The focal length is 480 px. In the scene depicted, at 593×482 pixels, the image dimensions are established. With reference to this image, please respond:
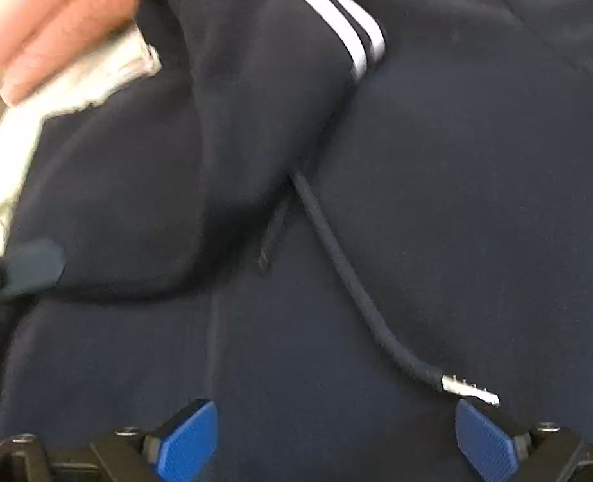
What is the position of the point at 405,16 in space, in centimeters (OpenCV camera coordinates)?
(7.2, -15.9, 30.3)

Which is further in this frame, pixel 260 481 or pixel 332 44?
pixel 332 44

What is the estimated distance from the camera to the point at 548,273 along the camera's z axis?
0.17 m

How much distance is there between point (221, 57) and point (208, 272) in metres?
0.13

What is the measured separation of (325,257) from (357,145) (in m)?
0.07

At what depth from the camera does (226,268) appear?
0.815ft

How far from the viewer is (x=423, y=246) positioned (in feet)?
0.68

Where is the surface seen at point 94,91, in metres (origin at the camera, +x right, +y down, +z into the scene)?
(-0.230, -0.171, 0.488)

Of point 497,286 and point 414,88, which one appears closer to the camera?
point 497,286

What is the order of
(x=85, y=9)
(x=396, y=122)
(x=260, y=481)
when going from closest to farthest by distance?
1. (x=260, y=481)
2. (x=396, y=122)
3. (x=85, y=9)

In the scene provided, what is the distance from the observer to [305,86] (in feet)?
0.82

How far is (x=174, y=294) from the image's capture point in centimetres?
25.5

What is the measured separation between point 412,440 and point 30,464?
5.31 inches

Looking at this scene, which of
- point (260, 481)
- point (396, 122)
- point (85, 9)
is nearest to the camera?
point (260, 481)

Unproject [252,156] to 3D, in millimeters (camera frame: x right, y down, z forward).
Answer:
(-23, -44, 244)

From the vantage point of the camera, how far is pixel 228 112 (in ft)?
0.82

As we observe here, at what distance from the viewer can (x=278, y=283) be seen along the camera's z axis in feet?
0.75

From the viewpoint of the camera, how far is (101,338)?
0.26 meters

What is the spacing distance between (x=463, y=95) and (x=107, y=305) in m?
0.24

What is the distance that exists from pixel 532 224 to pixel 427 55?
5.60 inches

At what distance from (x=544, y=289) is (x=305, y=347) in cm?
10.5

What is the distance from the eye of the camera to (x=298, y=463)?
17.8 cm
